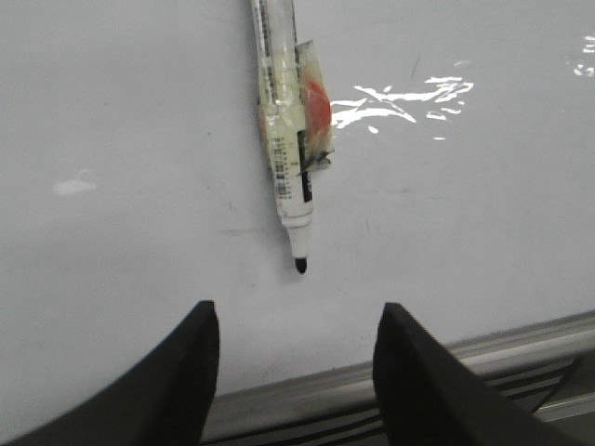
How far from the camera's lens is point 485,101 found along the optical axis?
0.639 ft

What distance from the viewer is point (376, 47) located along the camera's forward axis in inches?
7.43

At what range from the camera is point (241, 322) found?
21.3 centimetres

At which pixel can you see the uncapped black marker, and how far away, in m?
(284, 121), 0.168 m

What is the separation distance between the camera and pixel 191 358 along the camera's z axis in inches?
3.41

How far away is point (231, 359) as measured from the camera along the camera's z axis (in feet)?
0.712

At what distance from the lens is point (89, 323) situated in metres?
0.211

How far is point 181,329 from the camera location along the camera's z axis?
94mm

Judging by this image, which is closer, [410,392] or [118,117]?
[410,392]

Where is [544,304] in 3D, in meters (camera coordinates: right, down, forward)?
(0.115, 0.047, 0.217)

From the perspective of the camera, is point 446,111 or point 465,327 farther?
point 465,327

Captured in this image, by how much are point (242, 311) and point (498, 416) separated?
153 mm

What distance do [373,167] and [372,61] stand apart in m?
0.044

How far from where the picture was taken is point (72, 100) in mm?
189

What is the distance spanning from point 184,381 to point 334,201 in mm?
129

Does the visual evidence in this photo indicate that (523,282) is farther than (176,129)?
Yes

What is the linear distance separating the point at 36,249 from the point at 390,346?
6.64 inches

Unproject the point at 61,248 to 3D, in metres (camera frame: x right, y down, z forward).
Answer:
(-0.103, 0.019, 0.203)
